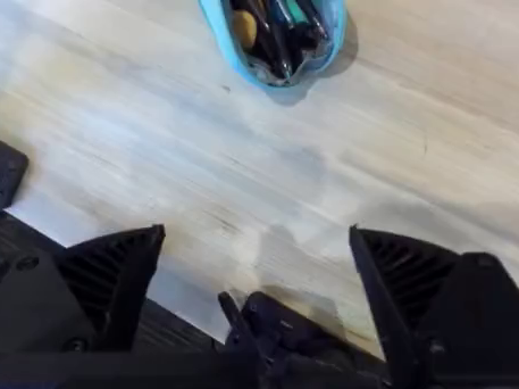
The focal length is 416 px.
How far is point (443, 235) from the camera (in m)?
0.387
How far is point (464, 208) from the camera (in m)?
0.382
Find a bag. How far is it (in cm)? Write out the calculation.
Position in the image: (237, 51)
Opposite edges: (220, 50), (340, 50)
Span in the image = 340 - 220 = 120 px
Real span: about 10.1 cm
Distance = focal length * real span / span in the image = 416 * 10.1 / 120 = 35.0 cm
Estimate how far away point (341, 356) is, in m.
0.388
